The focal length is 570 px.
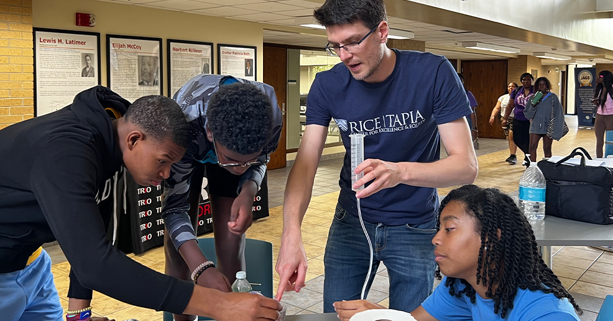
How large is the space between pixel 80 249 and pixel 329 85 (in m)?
1.15

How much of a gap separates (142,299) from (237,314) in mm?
238

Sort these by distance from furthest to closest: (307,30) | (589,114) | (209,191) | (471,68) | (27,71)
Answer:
1. (589,114)
2. (471,68)
3. (307,30)
4. (27,71)
5. (209,191)

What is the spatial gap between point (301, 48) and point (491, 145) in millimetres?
7034

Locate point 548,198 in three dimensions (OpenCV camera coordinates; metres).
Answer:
(1.45, 0.23, 3.46)

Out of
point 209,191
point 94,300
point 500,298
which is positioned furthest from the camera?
point 94,300

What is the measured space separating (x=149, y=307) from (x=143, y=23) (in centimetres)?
585

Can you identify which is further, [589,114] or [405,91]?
[589,114]

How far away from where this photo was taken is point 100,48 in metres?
6.17

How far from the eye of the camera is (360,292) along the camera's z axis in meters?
2.25

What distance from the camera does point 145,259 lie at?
531 centimetres

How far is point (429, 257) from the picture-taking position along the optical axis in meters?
2.07

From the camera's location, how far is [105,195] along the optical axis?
5.79 feet

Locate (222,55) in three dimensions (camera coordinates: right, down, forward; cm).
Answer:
(-115, -142, 770)

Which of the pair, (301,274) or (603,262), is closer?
(301,274)

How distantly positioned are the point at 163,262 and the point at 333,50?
3.69 m

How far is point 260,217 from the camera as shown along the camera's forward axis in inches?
273

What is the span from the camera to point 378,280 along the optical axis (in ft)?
15.9

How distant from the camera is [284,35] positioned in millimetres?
9614

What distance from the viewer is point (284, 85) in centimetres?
1106

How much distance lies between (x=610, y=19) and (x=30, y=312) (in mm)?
15030

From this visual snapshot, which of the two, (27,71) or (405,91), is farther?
(27,71)

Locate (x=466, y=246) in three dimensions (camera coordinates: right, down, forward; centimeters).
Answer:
(46, 25, 164)
